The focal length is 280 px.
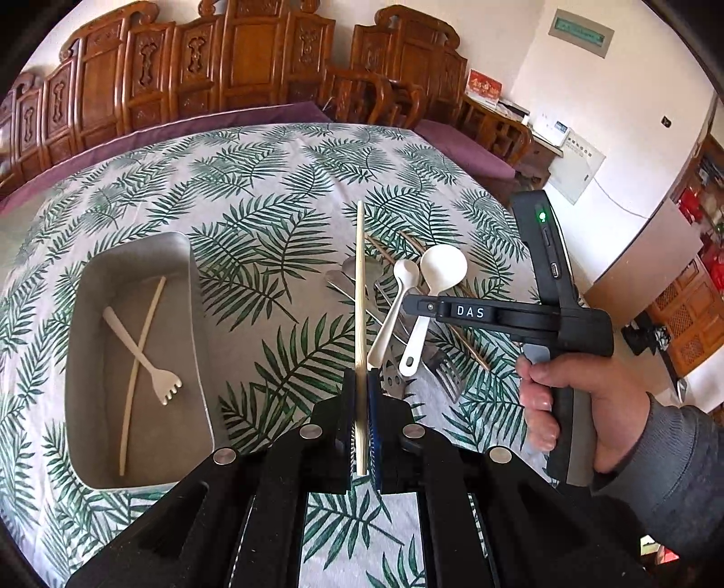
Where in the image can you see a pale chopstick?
(361,271)

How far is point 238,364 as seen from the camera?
8.29 inches

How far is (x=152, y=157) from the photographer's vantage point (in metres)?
0.368

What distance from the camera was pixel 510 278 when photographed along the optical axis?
0.362m

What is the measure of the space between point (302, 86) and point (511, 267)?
3.812ft

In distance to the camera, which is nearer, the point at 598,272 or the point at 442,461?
the point at 442,461

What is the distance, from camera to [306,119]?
83.7cm

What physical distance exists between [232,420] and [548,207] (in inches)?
10.54

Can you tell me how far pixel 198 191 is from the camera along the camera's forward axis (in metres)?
0.326

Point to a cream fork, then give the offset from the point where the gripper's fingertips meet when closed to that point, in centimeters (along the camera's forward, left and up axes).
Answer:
(156, 373), offset (4.6, 16.6, -1.9)

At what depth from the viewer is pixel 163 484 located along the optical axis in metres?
0.136

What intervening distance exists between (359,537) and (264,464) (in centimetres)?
15.5

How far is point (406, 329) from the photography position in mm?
267

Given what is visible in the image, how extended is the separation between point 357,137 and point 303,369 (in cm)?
54.5

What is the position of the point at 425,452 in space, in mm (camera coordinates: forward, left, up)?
(70, -18, -41)

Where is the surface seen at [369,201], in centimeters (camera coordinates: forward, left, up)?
(38.6, -1.1, 15.6)

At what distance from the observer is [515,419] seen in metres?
0.234

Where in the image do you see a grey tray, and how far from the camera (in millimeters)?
(194,317), 176 millimeters

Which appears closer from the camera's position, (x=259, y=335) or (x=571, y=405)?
(x=571, y=405)
